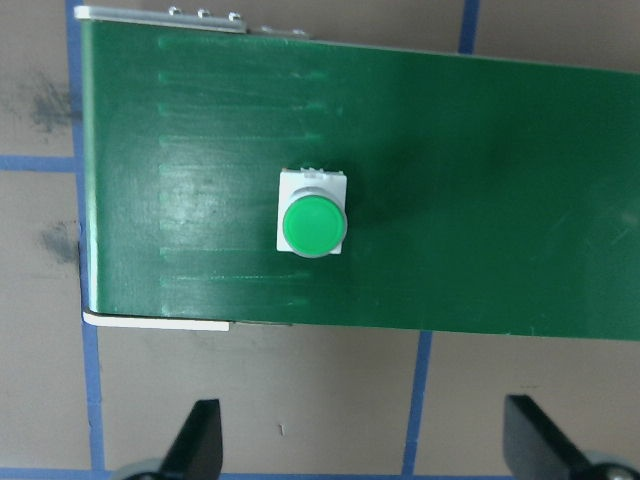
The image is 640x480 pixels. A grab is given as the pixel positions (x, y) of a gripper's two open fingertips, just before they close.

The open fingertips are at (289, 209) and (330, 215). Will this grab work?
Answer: No

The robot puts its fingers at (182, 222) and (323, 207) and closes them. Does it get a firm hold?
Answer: No

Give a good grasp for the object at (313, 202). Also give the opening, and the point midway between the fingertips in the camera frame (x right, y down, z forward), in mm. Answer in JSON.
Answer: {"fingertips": [[256, 208], [362, 216]], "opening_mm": 54, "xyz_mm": [-8, -12, 234]}

